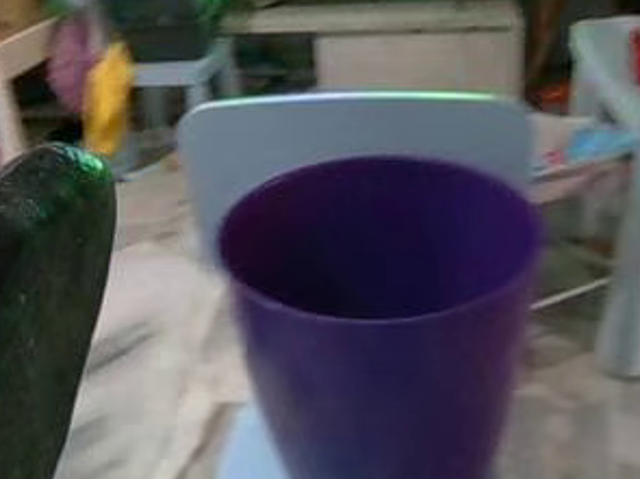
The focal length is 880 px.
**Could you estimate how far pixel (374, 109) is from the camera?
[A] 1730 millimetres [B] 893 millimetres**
[B] 893 millimetres

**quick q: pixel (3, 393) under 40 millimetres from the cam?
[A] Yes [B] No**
[B] No

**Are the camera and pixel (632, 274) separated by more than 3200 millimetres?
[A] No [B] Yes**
[A] No

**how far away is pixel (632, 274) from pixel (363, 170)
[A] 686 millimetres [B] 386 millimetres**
[A] 686 millimetres

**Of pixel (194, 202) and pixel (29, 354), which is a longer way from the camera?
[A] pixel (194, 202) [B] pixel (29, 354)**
[A] pixel (194, 202)

